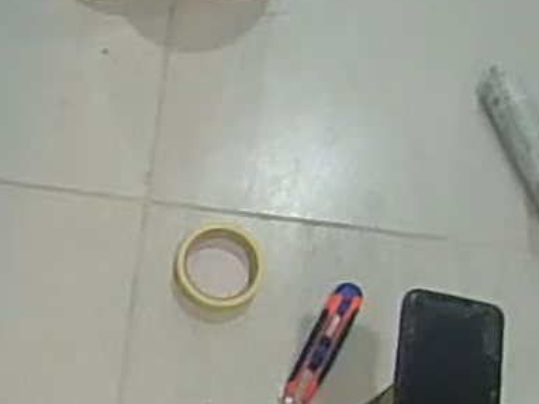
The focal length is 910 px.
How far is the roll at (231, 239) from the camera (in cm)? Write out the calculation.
Edges: (173, 268), (261, 268)
Physical size ≈ 9.7 cm
Apparent size = 261 - 173 = 88 px
Distance from the camera = focal length × physical size / apparent size = 910 × 9.7 / 88 = 100.3 cm
